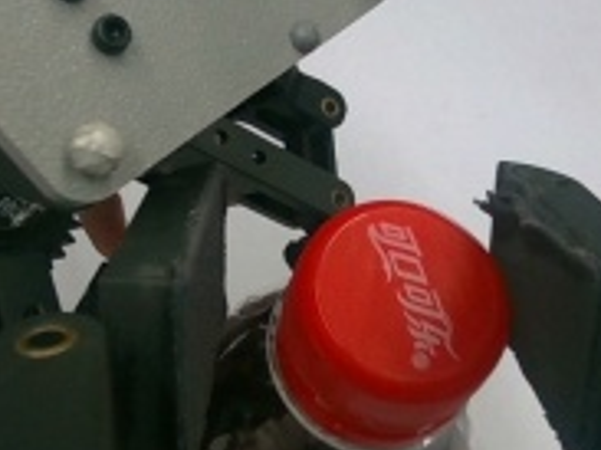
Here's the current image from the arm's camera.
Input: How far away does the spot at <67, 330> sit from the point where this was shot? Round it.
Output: 8 cm, roughly.
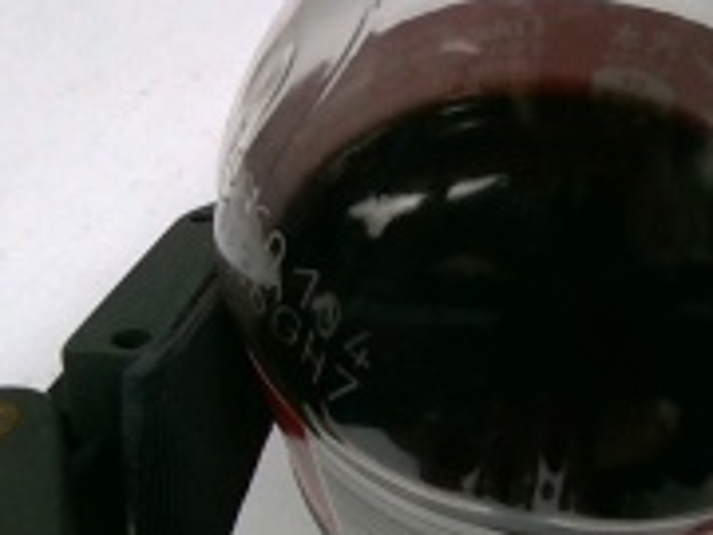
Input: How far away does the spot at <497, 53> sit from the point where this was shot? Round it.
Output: 6 cm, roughly.
